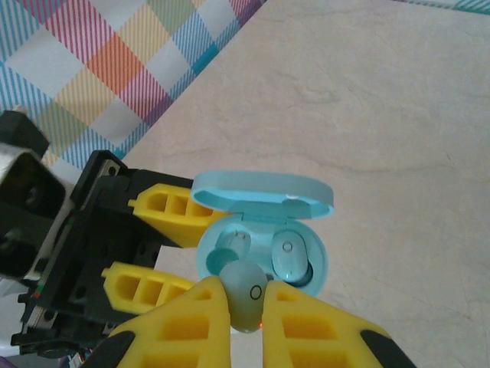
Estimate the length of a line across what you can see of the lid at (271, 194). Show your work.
True span ~ 5.4 cm
Edges: (192, 188), (332, 200)
Apparent span = sqrt((332 - 192)**2 + (200 - 188)**2) = 141 px
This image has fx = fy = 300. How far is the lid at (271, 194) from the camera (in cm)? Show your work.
Distance = focal length * true span / apparent span = 300 * 5.4 / 141 = 11.5 cm
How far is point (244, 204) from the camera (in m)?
0.144
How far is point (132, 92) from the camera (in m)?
0.656
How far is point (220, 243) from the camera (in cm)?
14.1
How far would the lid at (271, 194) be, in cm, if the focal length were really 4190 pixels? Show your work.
Distance = focal length * true span / apparent span = 4190 * 5.4 / 141 = 160.5 cm
